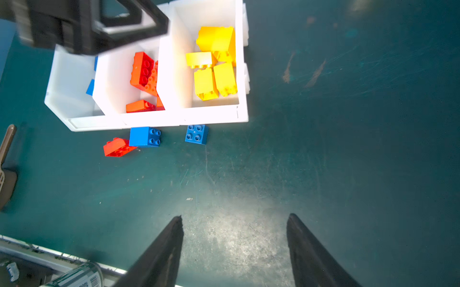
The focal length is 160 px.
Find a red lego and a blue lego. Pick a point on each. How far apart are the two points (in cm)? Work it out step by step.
Red lego: at (117, 147), depth ≈ 29.3 cm
Blue lego: at (197, 130), depth ≈ 27.9 cm
Offset across the image ≈ 15.2 cm
Depth offset = 29.3 − 27.9 = 1.4 cm
Total distance = √(offset across the image² + depth offset²) = √(15.2² + 1.4²) = 15.3 cm
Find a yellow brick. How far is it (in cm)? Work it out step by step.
Position in the image: (202, 59)
Opposite edges: (186, 61), (215, 59)
Size in the image = √((215 − 186)² + (61 − 59)²) = 29 px
Actual size ≈ 5.2 cm
Distance = focal length × actual size / size in the image = 160 × 5.2 / 29 = 28.7 cm
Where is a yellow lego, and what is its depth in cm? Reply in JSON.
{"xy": [226, 83], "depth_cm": 26.8}
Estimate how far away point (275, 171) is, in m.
0.259
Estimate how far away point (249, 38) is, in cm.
30.8
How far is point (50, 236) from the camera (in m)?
0.329
